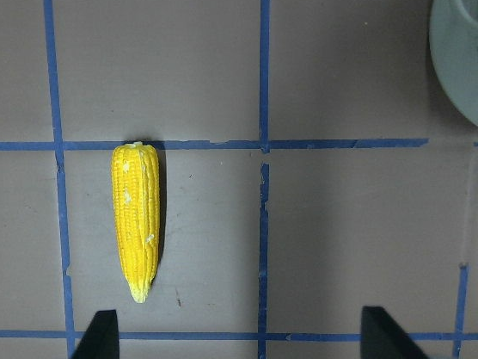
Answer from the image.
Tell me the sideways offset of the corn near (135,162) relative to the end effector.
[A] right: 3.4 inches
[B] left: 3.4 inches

B

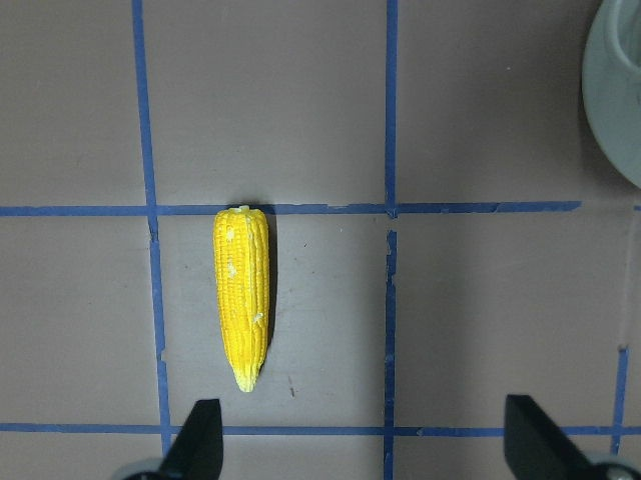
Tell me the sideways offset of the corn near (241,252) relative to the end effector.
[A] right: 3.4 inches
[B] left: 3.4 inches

B

